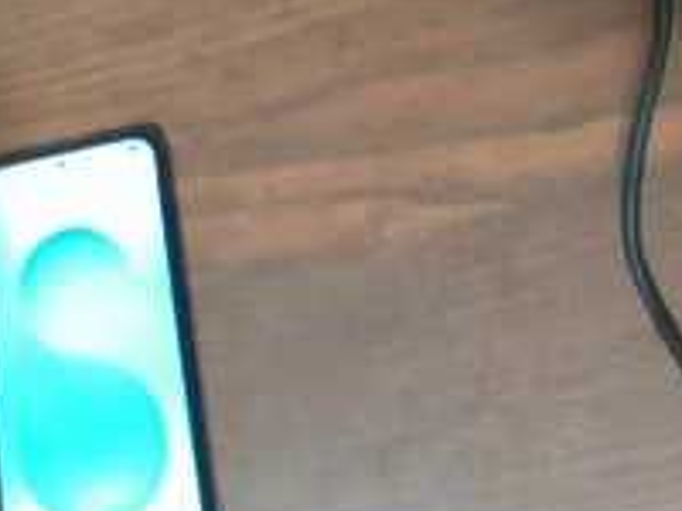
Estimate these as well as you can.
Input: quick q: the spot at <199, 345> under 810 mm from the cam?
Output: yes
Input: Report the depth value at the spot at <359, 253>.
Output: ~373 mm
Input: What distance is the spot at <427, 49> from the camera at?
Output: ~378 mm
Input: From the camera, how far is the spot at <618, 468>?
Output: ~353 mm
